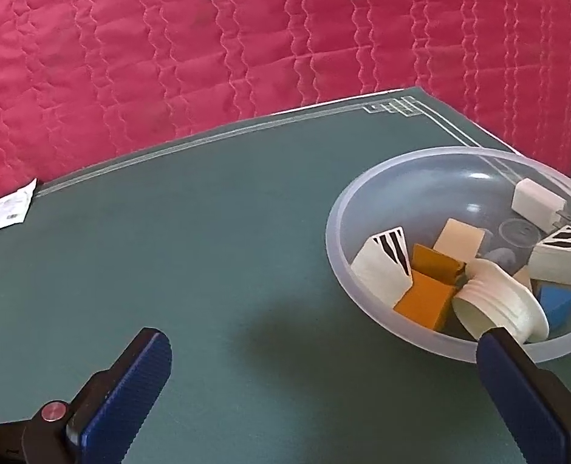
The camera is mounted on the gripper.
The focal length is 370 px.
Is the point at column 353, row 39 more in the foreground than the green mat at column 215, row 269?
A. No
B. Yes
A
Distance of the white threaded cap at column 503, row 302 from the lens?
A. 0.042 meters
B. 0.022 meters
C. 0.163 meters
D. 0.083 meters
C
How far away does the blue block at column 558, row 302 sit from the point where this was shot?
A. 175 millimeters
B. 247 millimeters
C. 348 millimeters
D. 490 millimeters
A
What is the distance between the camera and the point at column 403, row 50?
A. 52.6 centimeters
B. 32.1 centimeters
A
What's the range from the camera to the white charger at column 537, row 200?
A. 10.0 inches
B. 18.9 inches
A
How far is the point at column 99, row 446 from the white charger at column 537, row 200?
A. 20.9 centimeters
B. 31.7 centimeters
B
